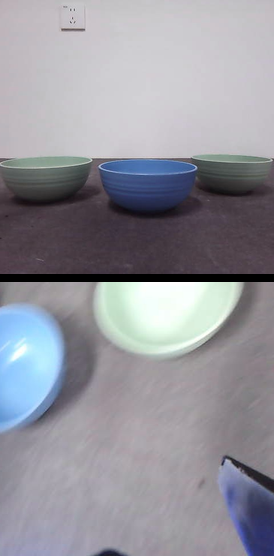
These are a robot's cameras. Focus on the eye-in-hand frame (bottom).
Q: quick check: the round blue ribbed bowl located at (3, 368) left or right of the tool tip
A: left
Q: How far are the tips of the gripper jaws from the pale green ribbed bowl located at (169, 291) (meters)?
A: 0.303
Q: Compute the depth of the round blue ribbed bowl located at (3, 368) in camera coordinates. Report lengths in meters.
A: 0.419
